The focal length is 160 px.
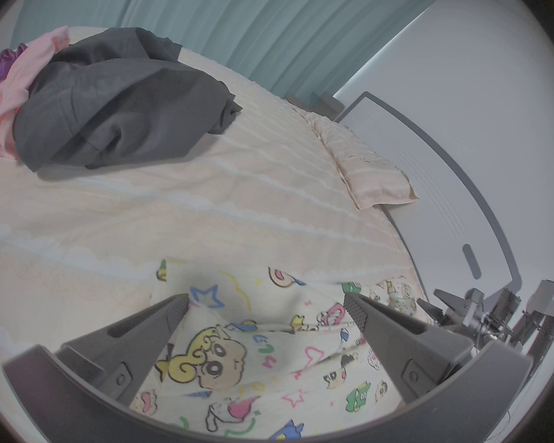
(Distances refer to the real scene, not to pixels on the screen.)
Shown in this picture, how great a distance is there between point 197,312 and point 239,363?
42mm

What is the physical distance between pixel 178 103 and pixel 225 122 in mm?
127

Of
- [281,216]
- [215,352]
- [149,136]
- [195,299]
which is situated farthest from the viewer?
[281,216]

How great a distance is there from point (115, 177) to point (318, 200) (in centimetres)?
32.8

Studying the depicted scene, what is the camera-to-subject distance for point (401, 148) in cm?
74.3

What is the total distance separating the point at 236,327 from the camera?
106 mm

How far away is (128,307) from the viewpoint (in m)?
0.078

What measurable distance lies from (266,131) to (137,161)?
1.071ft

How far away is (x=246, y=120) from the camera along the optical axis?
13.75 inches

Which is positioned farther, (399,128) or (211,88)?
(399,128)

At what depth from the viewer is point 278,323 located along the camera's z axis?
12.9 centimetres

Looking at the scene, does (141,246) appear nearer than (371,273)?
Yes

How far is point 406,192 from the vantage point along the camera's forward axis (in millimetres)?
656

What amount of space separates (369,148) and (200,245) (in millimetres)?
1109

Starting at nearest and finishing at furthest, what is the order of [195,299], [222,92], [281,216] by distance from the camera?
[195,299] < [222,92] < [281,216]

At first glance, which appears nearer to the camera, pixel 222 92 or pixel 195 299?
pixel 195 299

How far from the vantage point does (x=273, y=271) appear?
0.141 meters

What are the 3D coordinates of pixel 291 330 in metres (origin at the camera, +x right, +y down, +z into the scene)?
(0.014, 0.096, 0.130)

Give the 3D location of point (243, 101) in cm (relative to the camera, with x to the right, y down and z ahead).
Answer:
(-10.0, -38.0, 43.7)

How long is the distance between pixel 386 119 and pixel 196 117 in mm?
1161

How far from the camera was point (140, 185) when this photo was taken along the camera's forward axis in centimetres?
12.4

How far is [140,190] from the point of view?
12.2 cm

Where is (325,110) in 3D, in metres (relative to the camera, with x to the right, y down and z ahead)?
(0.430, -0.949, 1.216)
